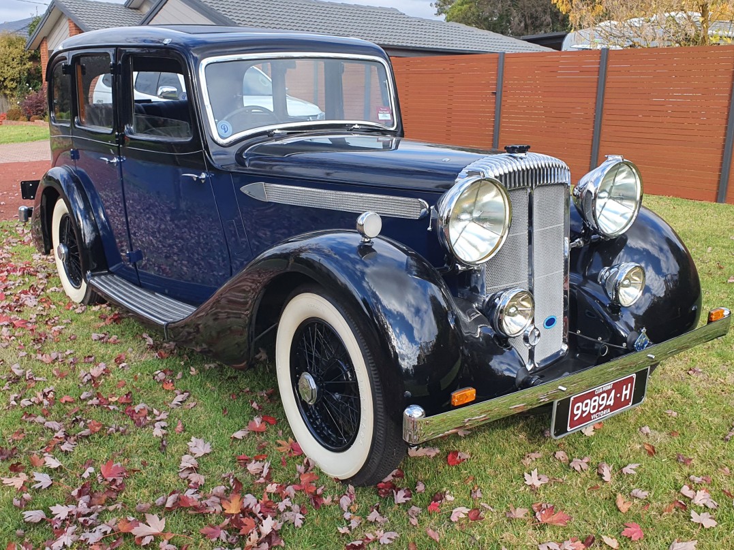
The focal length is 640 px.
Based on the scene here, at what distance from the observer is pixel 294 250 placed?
2.62 metres

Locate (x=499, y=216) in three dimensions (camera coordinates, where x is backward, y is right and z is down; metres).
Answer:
(-2.52, 0.52, -0.23)

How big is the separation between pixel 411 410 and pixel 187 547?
0.98 meters

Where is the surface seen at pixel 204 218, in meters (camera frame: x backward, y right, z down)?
(-3.61, -0.92, -0.32)

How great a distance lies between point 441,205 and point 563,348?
3.17 feet

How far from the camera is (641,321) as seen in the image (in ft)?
9.62

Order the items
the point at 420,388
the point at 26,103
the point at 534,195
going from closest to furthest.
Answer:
the point at 420,388
the point at 534,195
the point at 26,103

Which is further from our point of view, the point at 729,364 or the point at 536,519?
the point at 729,364

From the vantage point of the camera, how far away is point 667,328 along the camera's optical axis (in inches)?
118

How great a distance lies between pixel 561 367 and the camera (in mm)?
2843

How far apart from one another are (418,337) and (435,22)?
23.6 m

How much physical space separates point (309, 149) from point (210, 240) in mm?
835

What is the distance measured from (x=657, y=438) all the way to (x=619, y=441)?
19 cm

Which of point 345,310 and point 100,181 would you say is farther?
point 100,181

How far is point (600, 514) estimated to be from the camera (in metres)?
2.50

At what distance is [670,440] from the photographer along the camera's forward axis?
3.01 meters

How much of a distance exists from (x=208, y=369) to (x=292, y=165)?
140 cm

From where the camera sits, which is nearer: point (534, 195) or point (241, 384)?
point (534, 195)

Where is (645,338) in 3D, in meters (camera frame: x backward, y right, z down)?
(-2.85, 1.24, 0.28)

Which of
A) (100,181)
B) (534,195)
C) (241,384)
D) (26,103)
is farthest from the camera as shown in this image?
(26,103)

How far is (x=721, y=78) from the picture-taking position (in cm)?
854

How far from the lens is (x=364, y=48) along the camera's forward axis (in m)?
4.08

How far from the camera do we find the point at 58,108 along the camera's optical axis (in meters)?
4.83
